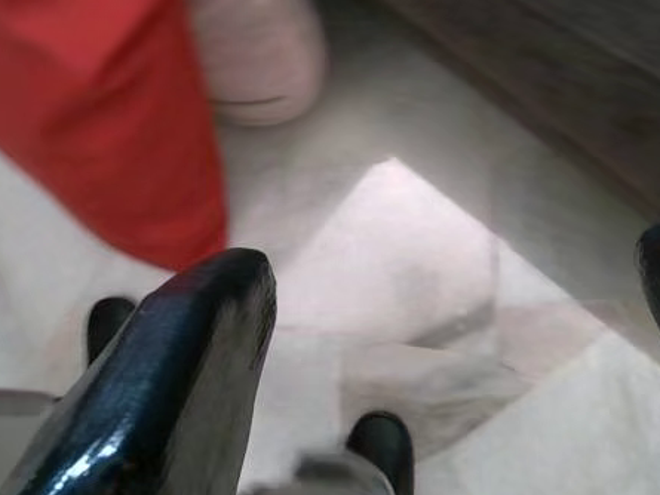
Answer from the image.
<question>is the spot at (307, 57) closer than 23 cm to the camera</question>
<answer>No.</answer>
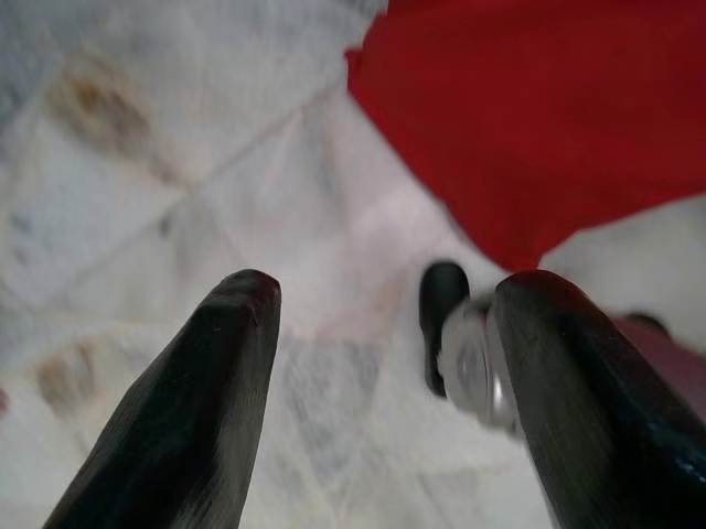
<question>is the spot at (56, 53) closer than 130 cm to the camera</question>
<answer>Yes.</answer>
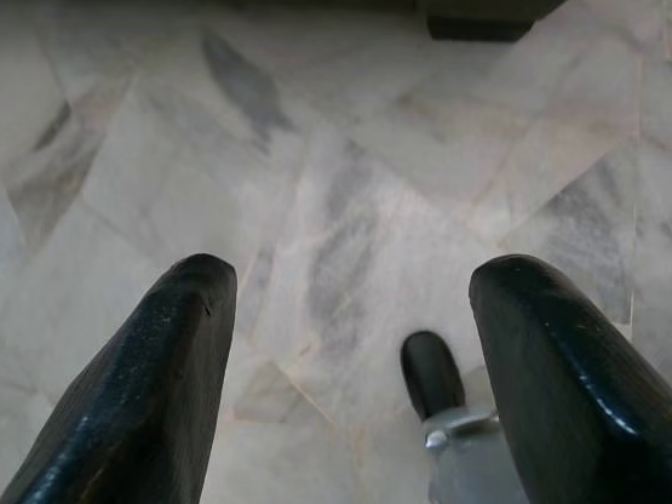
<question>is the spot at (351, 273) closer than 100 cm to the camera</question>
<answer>Yes.</answer>
